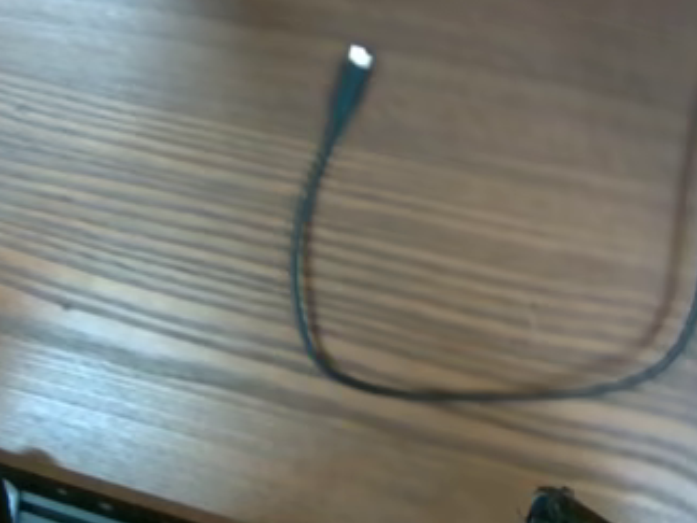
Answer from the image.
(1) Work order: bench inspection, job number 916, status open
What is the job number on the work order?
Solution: 916
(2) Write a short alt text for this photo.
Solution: A blurry view of a dark cable curving across a brown wooden surface.
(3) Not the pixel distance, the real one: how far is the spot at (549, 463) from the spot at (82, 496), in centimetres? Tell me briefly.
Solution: Approximately 25.9 centimetres.
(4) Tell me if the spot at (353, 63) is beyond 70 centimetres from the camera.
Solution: No.
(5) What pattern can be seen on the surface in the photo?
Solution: It has streaky wood grain in lighter and darker brown lines.
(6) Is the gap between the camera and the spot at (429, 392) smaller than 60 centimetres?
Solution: Yes.
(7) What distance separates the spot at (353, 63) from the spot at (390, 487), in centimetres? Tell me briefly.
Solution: About 21.6 centimetres, straight-line.
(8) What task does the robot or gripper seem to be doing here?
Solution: Possibly handling a cable
